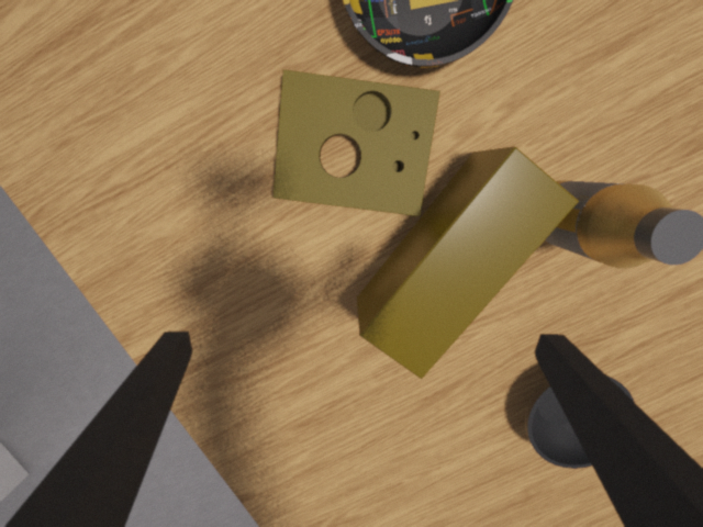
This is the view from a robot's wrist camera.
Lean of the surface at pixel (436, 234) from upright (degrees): 1°
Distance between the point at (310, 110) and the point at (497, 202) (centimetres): 14.9cm
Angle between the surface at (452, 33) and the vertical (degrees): 60°
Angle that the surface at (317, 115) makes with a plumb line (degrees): 90°
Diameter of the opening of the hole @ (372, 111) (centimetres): 2.9cm
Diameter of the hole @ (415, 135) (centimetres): 0.7cm
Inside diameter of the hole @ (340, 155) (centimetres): 3.2cm
